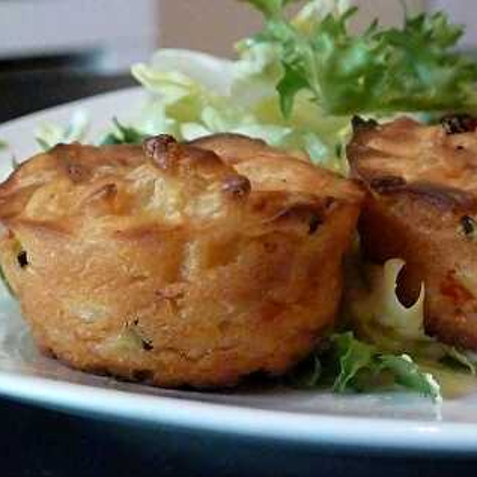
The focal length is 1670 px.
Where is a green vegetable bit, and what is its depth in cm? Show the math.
Location: (364, 369)
Edge pixels: (312, 361), (434, 378)
Span in pixels = √((434 − 312)² + (378 − 361)²) = 123 px
Real span ≈ 2.3 cm
Distance from the camera = focal length × real span / span in pixels = 1670 × 2.3 / 123 = 31.2 cm
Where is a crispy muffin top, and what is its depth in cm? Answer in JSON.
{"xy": [160, 187], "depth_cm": 30.9}
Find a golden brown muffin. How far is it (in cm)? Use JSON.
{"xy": [173, 259], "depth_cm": 30.0}
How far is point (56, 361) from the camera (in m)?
0.314
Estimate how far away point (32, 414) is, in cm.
31.9
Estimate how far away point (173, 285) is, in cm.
30.0
